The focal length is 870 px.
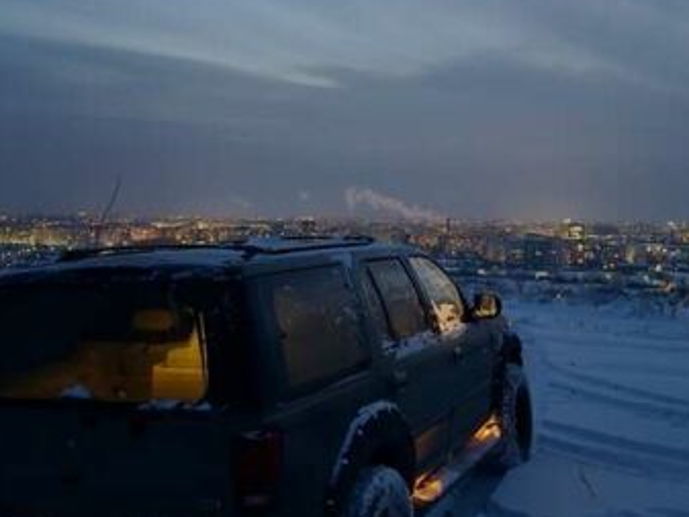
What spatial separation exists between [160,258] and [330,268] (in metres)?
0.87

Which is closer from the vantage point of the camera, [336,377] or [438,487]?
[336,377]

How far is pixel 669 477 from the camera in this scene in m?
6.43

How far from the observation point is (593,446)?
24.4 feet

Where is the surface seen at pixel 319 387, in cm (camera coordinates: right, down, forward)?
(-10, 57, 393)

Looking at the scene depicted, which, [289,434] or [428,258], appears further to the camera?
[428,258]

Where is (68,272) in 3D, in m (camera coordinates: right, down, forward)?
(-1.19, 0.06, 3.93)

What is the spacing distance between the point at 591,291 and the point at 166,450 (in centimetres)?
1788

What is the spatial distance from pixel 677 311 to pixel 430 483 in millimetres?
13120

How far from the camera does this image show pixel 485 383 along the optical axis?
6366 millimetres

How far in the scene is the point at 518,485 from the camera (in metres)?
6.38

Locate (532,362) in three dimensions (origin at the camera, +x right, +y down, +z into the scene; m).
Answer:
(2.60, 1.44, 11.90)

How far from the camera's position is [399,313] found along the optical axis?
5154mm

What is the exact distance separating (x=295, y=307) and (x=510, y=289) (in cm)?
1777

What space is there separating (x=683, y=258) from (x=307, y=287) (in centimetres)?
2472

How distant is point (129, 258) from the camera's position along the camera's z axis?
413cm

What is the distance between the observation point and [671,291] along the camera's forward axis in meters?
19.5

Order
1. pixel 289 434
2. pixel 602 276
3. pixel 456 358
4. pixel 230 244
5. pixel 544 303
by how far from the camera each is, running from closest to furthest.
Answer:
pixel 289 434
pixel 230 244
pixel 456 358
pixel 544 303
pixel 602 276

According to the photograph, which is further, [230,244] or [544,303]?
[544,303]

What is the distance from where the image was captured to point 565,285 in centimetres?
2163

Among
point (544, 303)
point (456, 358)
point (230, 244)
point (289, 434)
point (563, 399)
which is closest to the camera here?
point (289, 434)

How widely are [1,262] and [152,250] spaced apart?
26.5 ft

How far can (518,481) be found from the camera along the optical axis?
6.49 m
